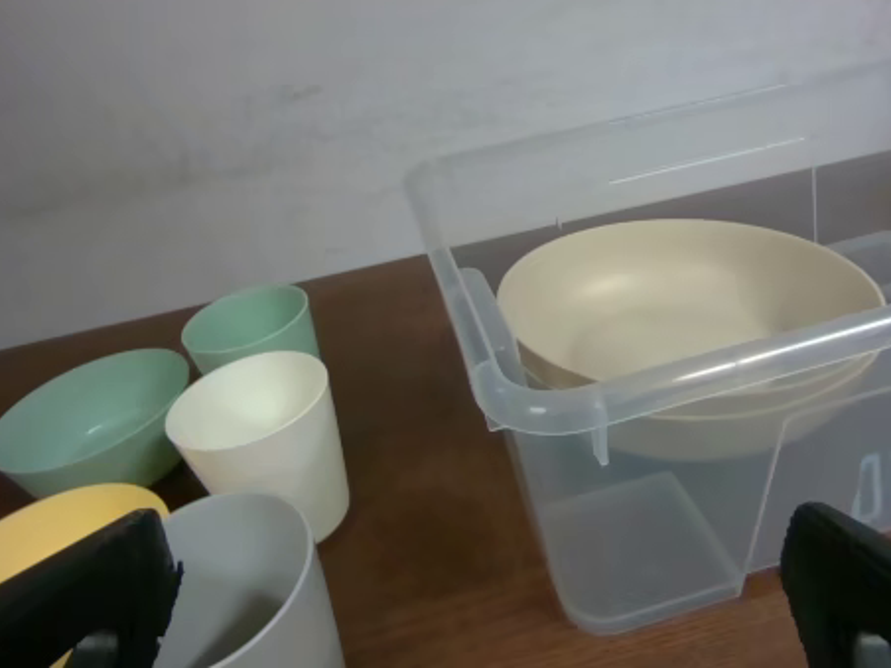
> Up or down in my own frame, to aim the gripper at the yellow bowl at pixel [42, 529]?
Down
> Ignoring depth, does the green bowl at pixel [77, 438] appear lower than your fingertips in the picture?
No
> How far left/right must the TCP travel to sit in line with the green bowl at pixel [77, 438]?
Left 27.8 cm
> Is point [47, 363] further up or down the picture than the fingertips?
Up
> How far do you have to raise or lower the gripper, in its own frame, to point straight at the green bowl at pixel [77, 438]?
Down 19.4 cm
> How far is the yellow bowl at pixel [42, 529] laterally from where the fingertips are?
Left 21.9 cm
